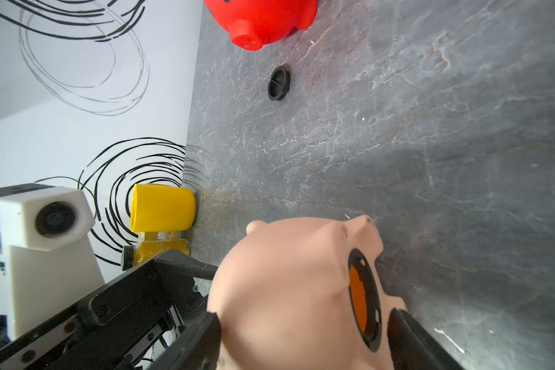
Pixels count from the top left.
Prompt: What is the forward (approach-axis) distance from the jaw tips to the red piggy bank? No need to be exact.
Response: about 18 cm

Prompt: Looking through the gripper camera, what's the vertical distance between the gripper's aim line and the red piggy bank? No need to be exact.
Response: up 13 cm

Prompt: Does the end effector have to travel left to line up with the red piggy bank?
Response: yes

